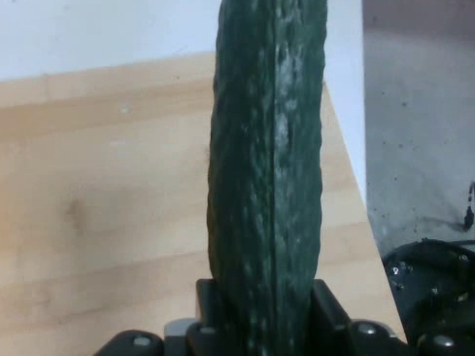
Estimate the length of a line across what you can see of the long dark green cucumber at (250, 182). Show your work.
Actual span ≈ 3.2 cm
Endpoints: (208, 181), (321, 184)
Span in pixels = √((321 - 208)² + (184 - 181)²) = 113 px
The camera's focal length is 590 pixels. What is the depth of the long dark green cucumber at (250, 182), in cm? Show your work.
Depth = focal length × actual span / span in pixels = 590 × 3.2 / 113 = 16.7 cm
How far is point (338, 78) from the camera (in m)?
0.427
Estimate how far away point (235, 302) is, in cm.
15.5
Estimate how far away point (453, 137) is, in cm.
114.0
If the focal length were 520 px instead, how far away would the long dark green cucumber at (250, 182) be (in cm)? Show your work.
Depth = focal length × actual span / span in pixels = 520 × 3.2 / 113 = 14.7 cm
